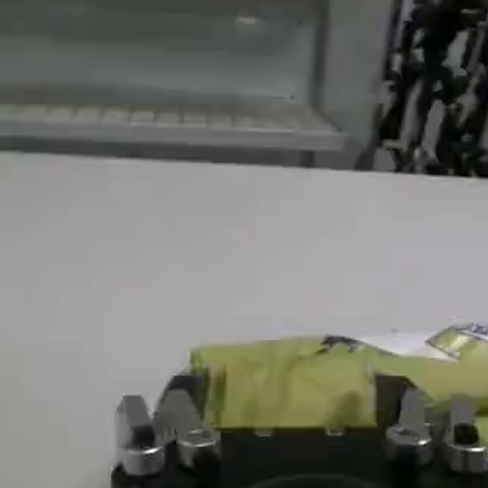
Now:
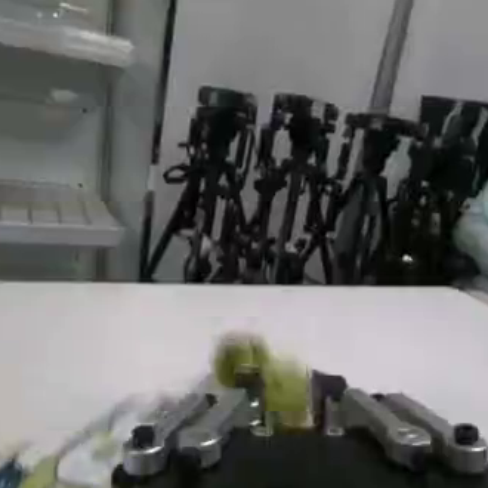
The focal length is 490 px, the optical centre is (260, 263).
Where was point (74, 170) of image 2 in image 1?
[286, 82]
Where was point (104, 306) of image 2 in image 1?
[379, 191]
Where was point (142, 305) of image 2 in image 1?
[411, 192]
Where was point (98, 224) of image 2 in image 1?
[313, 130]
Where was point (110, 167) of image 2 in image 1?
[320, 79]
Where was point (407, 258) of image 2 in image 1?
out of view
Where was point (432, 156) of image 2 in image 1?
out of view
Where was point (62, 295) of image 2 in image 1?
[340, 181]
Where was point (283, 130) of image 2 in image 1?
out of view
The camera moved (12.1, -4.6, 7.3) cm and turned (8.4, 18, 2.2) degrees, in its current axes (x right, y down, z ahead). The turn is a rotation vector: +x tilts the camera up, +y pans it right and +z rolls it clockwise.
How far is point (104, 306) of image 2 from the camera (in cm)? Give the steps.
Match in image 1: (379, 191)
Lens distortion: small
With the camera's turn undone = (379, 191) rotated by (-8.4, -18, -2.2) degrees = (221, 263)
Parallax in x = 221 - 104 = 117 px
Pixels from centre = 221 - 260 = -39 px
Depth = (focal length * move right - pixels from centre * move ahead) / parallax = (490 * 12.1 - (-39) * 7.3) / 117 = (5929 - (-284.7)) / 117 = 6213.7 / 117 = 53.1 cm
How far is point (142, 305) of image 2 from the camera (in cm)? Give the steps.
Match in image 1: (411, 192)
Lens distortion: small
With the camera's turn undone = (411, 192) rotated by (-8.4, -18, -2.2) degrees = (250, 264)
Parallax in x = 250 - 142 = 108 px
Pixels from centre = 250 - 260 = -10 px
Depth = (focal length * move right - pixels from centre * move ahead) / parallax = (490 * 12.1 - (-10) * 7.3) / 108 = (5929 - (-73)) / 108 = 6002 / 108 = 55.6 cm
